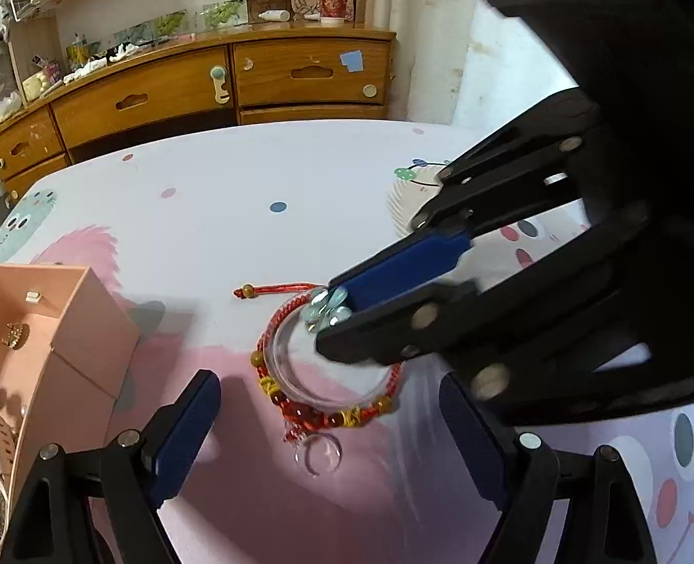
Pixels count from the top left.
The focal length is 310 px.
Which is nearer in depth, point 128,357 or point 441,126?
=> point 128,357
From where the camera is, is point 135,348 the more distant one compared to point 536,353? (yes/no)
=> yes
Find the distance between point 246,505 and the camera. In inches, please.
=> 3.4 inches
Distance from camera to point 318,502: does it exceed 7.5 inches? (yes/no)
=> no
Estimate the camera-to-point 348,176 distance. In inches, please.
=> 8.6 inches
